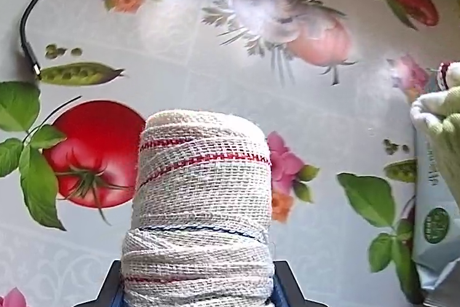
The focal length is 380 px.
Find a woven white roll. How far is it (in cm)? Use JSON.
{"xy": [197, 266], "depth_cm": 9.4}
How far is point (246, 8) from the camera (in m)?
0.271
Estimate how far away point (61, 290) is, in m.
0.192
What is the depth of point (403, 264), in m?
0.229
